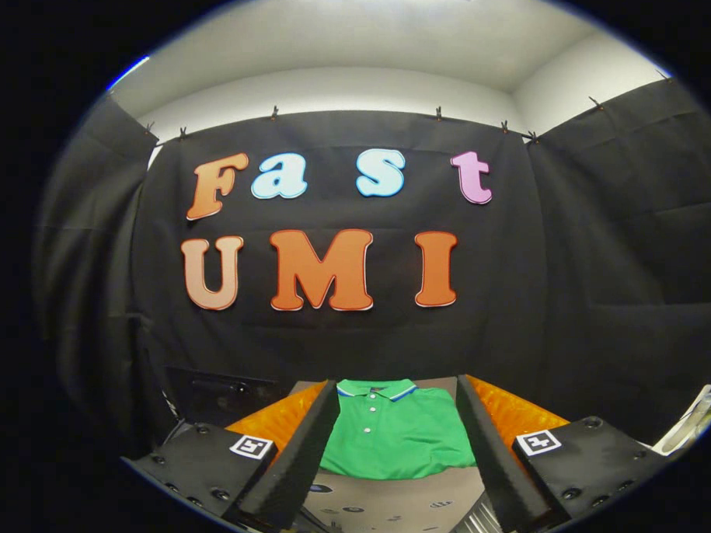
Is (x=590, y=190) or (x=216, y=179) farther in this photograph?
(x=216, y=179)

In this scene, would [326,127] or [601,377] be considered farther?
[326,127]

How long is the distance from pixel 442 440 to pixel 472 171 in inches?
50.16

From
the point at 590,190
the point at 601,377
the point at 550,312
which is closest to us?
the point at 601,377

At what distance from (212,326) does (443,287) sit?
1014 millimetres

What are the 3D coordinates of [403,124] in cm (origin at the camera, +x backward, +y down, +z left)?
(-115.2, -87.8, -21.7)

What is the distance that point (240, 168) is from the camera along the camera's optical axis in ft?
3.567

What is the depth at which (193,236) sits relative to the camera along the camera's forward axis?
3.320ft

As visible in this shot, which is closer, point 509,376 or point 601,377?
point 601,377

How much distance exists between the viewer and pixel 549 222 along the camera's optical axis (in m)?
1.036

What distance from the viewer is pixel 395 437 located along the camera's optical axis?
0.310m

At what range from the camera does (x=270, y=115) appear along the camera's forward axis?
118.8cm

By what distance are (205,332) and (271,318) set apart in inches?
14.23

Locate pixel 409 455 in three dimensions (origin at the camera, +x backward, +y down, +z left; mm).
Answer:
(-257, 306, -60)

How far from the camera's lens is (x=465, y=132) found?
3.796ft

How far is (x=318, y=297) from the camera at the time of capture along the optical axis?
961 millimetres

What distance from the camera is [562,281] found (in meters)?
0.938

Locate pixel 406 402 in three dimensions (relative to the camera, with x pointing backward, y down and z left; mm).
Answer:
(-435, 311, -90)

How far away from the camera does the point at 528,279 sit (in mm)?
1031

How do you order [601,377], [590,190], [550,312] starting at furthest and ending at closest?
[550,312] → [590,190] → [601,377]

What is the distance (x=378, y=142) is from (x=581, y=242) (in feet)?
3.710

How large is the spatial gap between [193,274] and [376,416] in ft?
3.299

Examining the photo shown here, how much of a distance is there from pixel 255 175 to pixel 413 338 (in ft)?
3.576
